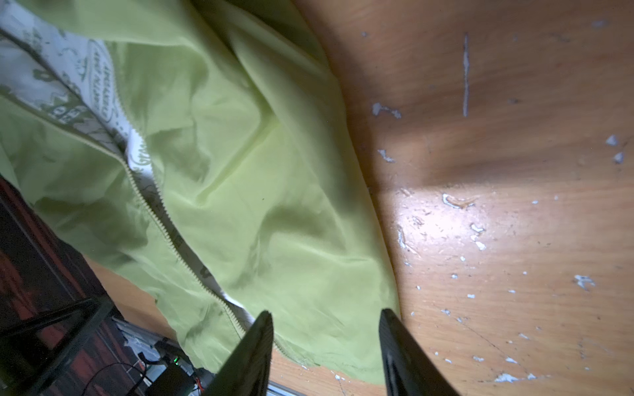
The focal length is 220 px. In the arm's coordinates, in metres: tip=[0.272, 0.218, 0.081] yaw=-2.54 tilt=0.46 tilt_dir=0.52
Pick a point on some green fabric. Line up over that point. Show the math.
Green fabric: pixel (229, 94)
Going straight down, the gripper lands at: (356, 251)
Error right in the picture: about -0.071 m
Error up in the picture: about 0.083 m
Picture right, in the arm's axes = (cos(yaw), sin(yaw)) = (cos(-2.54), sin(-2.54)) = (-0.824, -0.566)
Picture up, in the arm's axes = (-sin(yaw), cos(yaw)) = (0.566, -0.824)
Move = error right * picture right + error up * picture up = -0.071 * (-0.824, -0.566) + 0.083 * (0.566, -0.824) = (0.105, -0.028) m
Target = tip + move = (0.272, 0.218) + (0.105, -0.028) = (0.377, 0.190) m
Distance to move = sqrt(0.105^2 + (-0.028)^2) = 0.109 m
Lined up before moving (within 0.02 m)? 0.109 >= 0.02, so no
